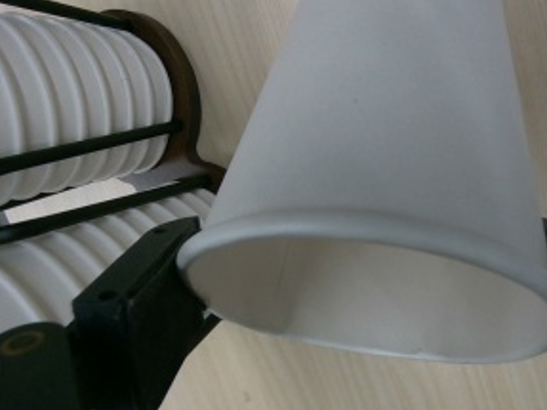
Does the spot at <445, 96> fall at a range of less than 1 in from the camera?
No
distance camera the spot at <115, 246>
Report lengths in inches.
7.4 in
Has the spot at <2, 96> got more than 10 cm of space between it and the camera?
Yes
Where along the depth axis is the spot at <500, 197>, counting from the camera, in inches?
2.2 in
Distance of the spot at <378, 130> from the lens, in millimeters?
60 mm
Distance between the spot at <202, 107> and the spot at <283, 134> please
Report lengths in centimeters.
20.1 cm
